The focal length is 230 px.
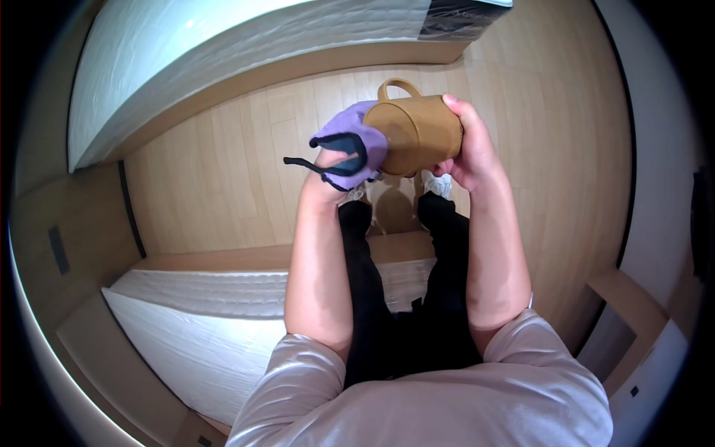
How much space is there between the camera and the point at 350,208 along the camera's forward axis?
70.1 centimetres

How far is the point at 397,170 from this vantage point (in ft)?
0.746

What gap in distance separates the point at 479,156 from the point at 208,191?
1.107 metres

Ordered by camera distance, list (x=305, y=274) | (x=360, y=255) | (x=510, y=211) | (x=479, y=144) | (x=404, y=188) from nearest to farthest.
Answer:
1. (x=479, y=144)
2. (x=510, y=211)
3. (x=305, y=274)
4. (x=360, y=255)
5. (x=404, y=188)

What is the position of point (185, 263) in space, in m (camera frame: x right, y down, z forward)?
(-1.097, 0.245, 1.117)

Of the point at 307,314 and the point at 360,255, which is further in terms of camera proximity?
the point at 360,255

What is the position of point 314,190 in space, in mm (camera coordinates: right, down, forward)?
(-57, -42, 281)

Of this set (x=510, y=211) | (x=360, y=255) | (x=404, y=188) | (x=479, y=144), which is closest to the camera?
(x=479, y=144)

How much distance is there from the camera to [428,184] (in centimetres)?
77.6

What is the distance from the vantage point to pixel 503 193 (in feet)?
0.789

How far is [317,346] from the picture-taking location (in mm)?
290

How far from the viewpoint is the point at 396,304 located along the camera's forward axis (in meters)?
0.477

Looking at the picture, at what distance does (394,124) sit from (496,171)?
0.441 feet

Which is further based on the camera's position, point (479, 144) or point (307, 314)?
point (307, 314)

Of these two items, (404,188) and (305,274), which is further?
(404,188)

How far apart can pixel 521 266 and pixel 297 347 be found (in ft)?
1.081

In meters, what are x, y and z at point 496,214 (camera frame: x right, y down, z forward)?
(0.173, -0.012, 0.254)

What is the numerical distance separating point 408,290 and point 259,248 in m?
0.735

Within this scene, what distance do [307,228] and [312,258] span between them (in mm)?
39

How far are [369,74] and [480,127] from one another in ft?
2.158

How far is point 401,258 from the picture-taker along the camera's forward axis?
729 millimetres

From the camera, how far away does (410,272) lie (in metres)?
0.622

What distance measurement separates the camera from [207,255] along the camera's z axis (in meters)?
1.056
